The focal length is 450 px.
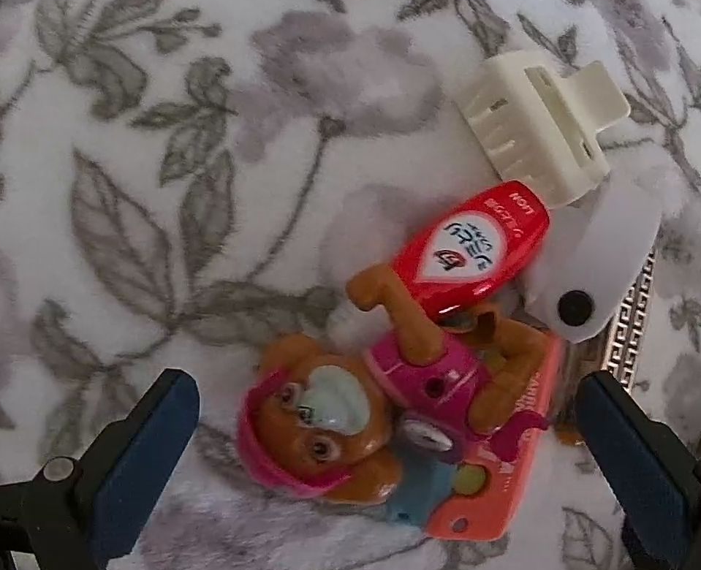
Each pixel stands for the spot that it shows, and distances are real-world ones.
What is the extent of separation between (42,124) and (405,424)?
0.143 m

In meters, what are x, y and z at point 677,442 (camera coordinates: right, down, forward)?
(0.064, 0.033, 0.068)

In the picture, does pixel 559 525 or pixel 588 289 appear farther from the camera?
pixel 559 525

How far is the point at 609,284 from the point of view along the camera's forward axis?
10.1 centimetres

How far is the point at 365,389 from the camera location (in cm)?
10.2

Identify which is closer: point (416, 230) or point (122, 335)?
point (122, 335)

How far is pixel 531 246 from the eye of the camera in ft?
0.419

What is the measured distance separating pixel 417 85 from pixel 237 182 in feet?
0.230

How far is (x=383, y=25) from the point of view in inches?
5.60

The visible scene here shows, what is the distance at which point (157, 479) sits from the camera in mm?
84

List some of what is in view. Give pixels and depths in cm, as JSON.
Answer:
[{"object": "red tube", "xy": [470, 248], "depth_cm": 12.3}, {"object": "white earbud case", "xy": [598, 262], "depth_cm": 10.2}, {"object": "orange case", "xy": [495, 481], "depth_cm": 12.0}]

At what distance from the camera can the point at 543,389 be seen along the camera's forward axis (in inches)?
4.93

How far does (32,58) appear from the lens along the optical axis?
11.5 centimetres

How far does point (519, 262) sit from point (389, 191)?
0.046 metres

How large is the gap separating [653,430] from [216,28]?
0.555 feet

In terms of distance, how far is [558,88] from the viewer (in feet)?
0.428

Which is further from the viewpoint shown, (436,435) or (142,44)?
(142,44)

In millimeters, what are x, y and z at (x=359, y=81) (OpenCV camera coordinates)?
(2, -68, 140)
